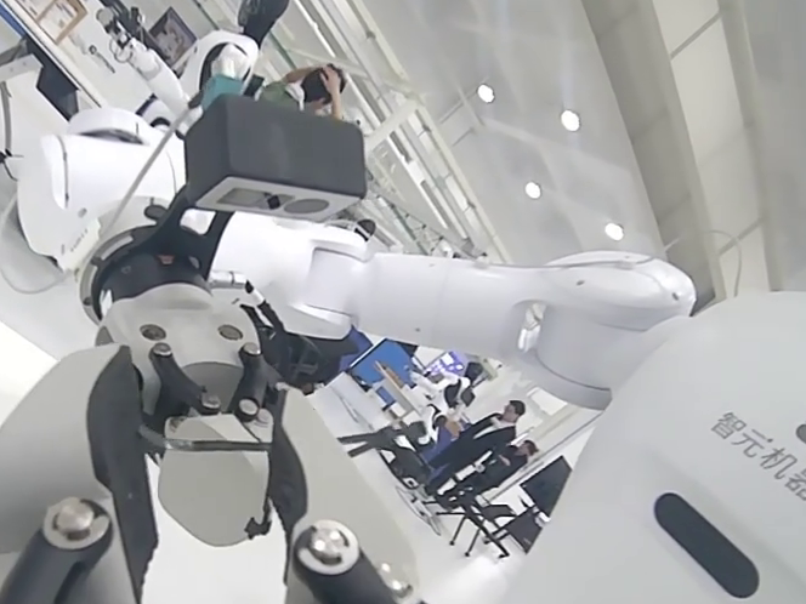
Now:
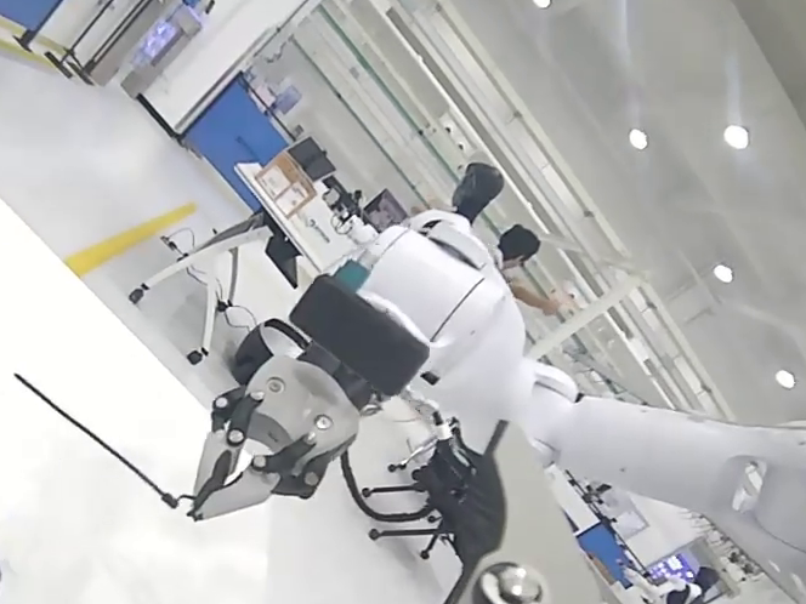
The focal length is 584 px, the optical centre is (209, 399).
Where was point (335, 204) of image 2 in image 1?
[111, 24]
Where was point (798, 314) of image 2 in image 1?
[545, 129]
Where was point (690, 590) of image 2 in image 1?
[461, 382]
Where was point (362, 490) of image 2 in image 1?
hidden
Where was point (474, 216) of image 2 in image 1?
[261, 37]
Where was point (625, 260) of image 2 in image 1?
[403, 83]
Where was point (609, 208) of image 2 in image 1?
[387, 28]
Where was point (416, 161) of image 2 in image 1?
out of view
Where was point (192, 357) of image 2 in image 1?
out of view
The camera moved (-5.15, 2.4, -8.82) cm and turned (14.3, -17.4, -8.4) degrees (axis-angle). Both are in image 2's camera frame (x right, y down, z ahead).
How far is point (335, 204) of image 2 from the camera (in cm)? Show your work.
Match in image 1: (111, 24)
Lens distortion: too large to triangulate
Estimated depth ≈ 248.4 cm
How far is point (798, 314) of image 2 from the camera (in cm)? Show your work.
Match in image 1: (545, 129)
Lens distortion: too large to triangulate
Estimated depth ≈ 464.9 cm
